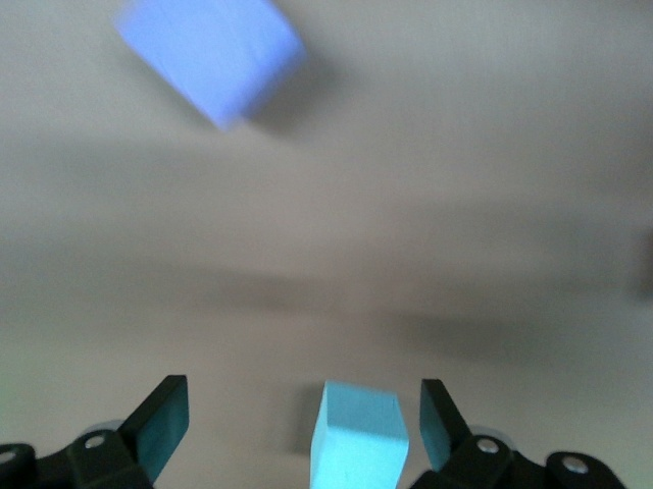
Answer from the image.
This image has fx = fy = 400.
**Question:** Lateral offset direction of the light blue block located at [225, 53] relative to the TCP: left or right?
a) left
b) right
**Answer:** a)

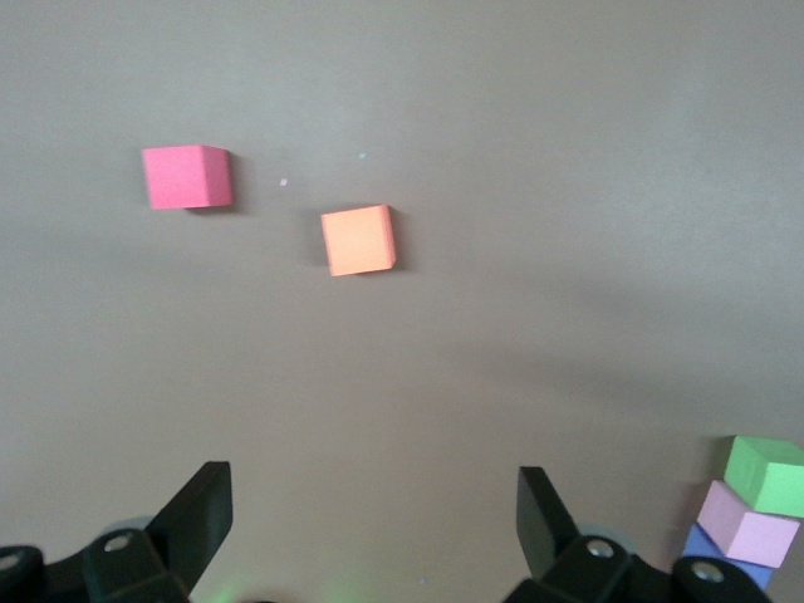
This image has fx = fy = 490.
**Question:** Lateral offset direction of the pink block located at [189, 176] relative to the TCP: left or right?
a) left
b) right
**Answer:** a)

